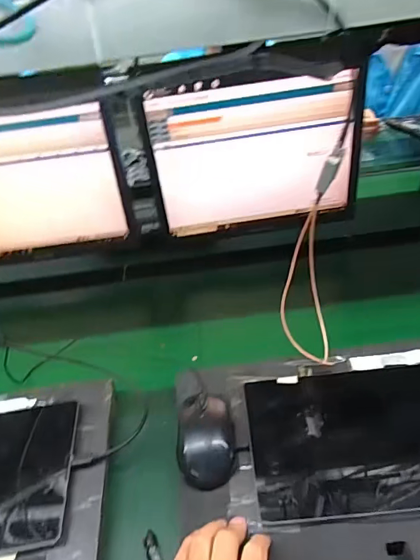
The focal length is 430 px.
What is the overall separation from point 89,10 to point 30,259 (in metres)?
0.558

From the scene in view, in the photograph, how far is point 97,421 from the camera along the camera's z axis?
0.529 meters

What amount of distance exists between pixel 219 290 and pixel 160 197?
22.3 centimetres

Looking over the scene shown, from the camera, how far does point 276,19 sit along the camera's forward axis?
36.4 centimetres

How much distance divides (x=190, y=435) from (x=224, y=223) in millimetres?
442

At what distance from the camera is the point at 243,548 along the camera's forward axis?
1.183ft

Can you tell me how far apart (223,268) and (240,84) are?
1.108 ft

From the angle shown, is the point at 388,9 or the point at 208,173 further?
the point at 208,173

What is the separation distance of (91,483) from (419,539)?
324 millimetres

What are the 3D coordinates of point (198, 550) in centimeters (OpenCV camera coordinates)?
(-1.0, 22.7, 36.2)

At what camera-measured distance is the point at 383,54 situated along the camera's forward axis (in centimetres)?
126.2

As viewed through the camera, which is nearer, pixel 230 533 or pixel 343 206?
pixel 230 533

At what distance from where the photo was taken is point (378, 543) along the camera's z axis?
38.9cm

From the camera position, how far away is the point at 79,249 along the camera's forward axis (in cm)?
82.2

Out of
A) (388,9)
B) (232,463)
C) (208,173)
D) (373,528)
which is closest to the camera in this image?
(388,9)

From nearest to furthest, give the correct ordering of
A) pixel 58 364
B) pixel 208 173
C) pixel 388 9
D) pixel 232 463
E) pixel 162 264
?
pixel 388 9 → pixel 232 463 → pixel 58 364 → pixel 208 173 → pixel 162 264

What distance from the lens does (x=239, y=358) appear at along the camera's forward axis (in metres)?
0.631

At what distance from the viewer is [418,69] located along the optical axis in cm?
128.2

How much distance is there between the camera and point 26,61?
1.166 ft

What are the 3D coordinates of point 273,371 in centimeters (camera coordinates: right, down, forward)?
(8.0, 11.7, 54.8)

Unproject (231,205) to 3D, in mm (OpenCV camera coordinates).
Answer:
(40, -138, 796)

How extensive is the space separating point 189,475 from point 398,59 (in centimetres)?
131.7

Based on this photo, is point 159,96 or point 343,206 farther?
point 343,206
